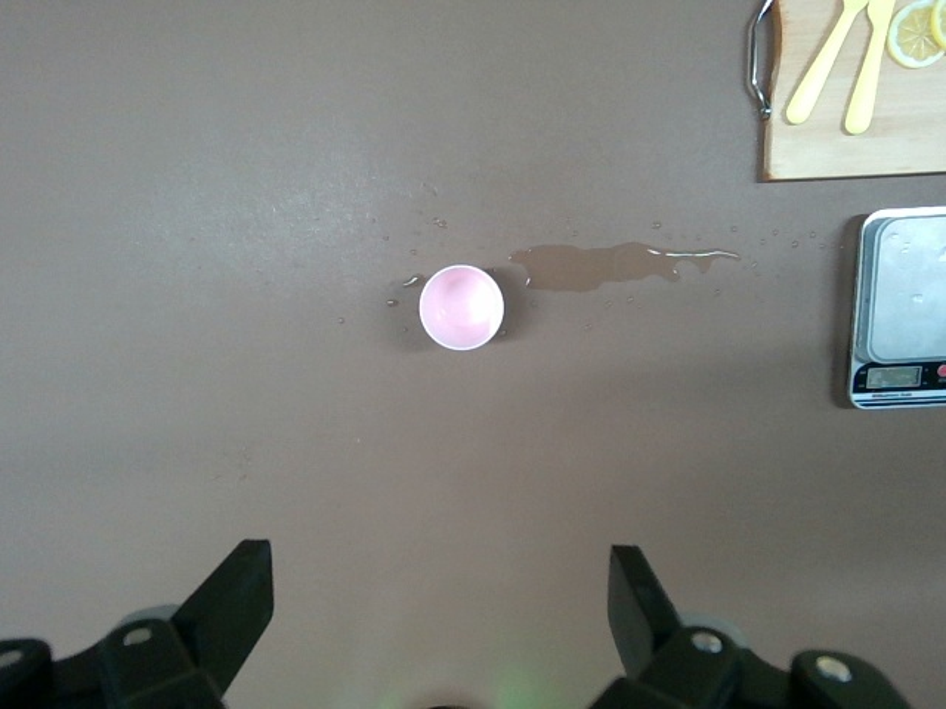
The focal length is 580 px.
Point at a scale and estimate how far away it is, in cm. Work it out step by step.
Pixel: (897, 343)
Edges: (897, 210), (897, 406)
Span in pixels = 406 − 210 = 196 px
True span ≈ 20.1 cm
Distance from the camera = focal length × true span / span in pixels = 580 × 20.1 / 196 = 59.5 cm
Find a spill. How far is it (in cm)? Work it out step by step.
Pixel: (556, 266)
Edges: (624, 244), (625, 281)
Span in pixels = √((625 − 624)² + (281 − 244)²) = 37 px
True span ≈ 3.8 cm
Distance from the camera = focal length × true span / span in pixels = 580 × 3.8 / 37 = 59.6 cm
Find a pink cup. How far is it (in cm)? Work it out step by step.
Pixel: (461, 302)
Edges: (461, 265), (461, 349)
Span in pixels = 349 − 265 = 84 px
True span ≈ 8.5 cm
Distance from the camera = focal length × true span / span in pixels = 580 × 8.5 / 84 = 58.7 cm
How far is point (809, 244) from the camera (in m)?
0.585
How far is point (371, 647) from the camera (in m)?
0.687
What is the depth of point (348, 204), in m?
0.584
